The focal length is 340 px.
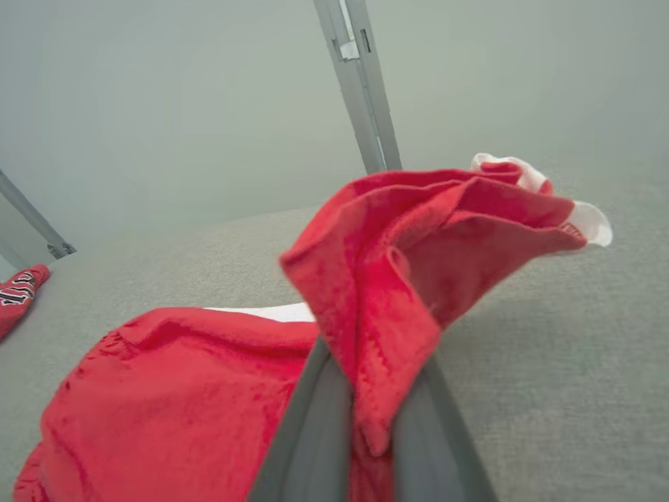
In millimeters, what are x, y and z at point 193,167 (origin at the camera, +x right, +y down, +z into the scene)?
(-285, -169, 716)

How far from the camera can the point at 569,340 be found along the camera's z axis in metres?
0.168

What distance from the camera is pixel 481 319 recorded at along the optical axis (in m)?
0.194

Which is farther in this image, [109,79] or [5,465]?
[109,79]

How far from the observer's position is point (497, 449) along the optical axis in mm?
144

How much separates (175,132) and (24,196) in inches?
21.01

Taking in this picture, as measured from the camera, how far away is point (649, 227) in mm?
210

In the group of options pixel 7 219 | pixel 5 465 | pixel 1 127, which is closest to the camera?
pixel 5 465

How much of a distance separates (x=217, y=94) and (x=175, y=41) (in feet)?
0.327

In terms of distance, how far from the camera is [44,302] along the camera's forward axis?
41.9 centimetres

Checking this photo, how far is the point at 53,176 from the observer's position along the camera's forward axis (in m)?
0.827

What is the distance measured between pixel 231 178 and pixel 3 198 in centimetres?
65.0

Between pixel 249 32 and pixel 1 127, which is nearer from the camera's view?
pixel 249 32

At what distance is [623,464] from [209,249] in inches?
14.25

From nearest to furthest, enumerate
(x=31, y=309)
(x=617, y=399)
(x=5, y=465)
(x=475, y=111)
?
(x=617, y=399)
(x=5, y=465)
(x=31, y=309)
(x=475, y=111)

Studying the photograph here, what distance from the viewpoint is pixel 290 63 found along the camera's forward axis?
0.550 metres

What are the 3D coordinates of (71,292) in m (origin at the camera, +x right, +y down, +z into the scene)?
(-0.304, 0.048, 0.413)

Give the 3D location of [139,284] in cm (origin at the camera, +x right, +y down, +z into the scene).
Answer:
(-19.9, 3.5, 36.5)

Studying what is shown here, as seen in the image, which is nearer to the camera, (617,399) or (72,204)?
(617,399)

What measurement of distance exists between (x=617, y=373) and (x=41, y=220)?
1.199m

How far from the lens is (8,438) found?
9.83 inches

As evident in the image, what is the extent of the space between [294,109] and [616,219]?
503mm

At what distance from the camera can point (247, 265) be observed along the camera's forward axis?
12.69 inches
